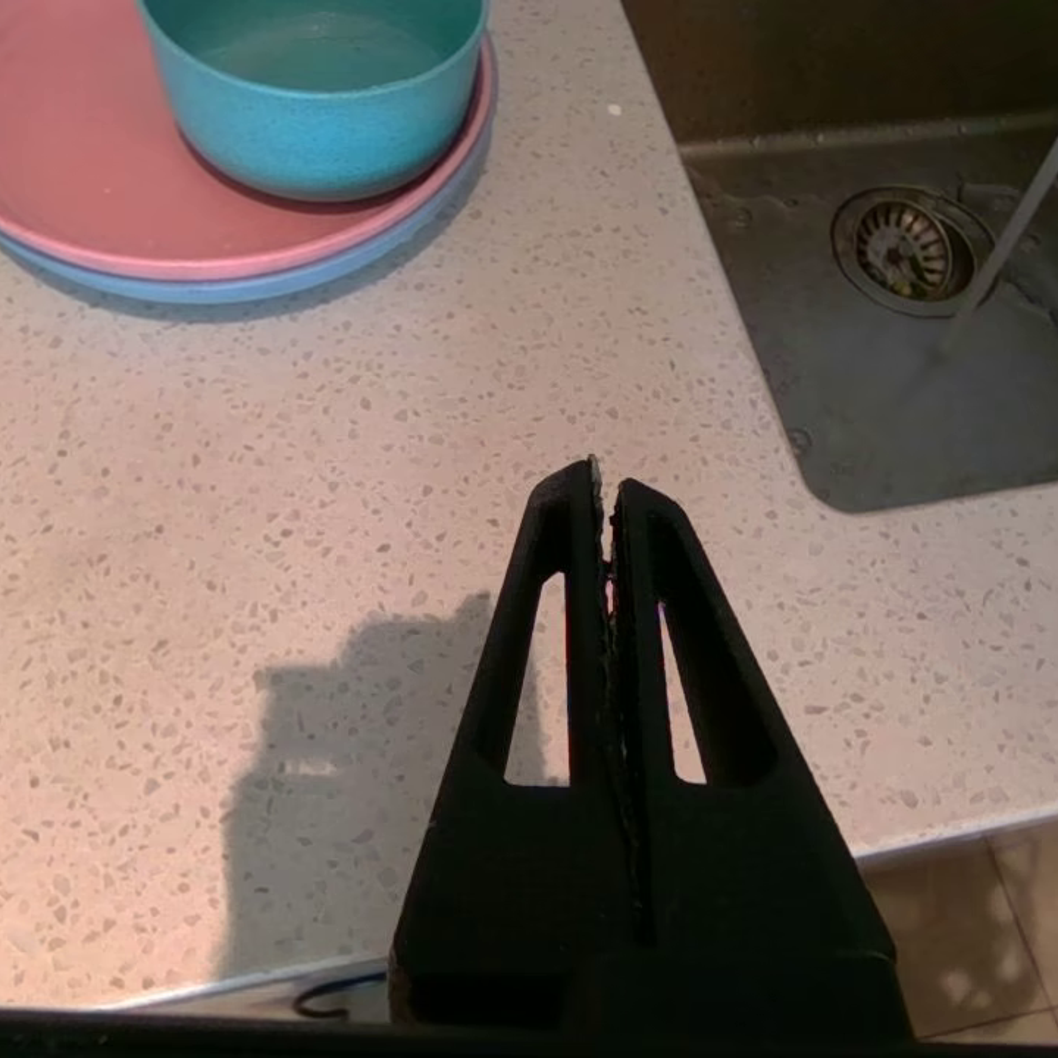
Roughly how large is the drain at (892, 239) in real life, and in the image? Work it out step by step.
Real span ≈ 10.4 cm
Edges: (840, 210), (969, 283)
Span in the image = √((969 - 840)² + (283 - 210)²) = 148 px
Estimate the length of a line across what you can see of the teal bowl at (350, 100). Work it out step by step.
Real span ≈ 9.6 cm
Edges: (169, 100), (469, 100)
Span in the image = 469 - 169 = 300 px
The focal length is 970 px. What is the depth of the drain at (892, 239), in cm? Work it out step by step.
Distance from the camera = focal length × real span / span in the image = 970 × 10.4 / 148 = 68.2 cm
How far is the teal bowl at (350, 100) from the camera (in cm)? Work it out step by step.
Distance from the camera = focal length × real span / span in the image = 970 × 9.6 / 300 = 31.0 cm
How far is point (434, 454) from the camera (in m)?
0.316
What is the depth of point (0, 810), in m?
0.258
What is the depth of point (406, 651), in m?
0.286
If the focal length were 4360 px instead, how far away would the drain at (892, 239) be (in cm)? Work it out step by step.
Distance from the camera = focal length × real span / span in the image = 4360 × 10.4 / 148 = 306.4 cm
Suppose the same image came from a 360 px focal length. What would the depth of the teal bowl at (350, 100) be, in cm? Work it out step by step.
Distance from the camera = focal length × real span / span in the image = 360 × 9.6 / 300 = 11.5 cm
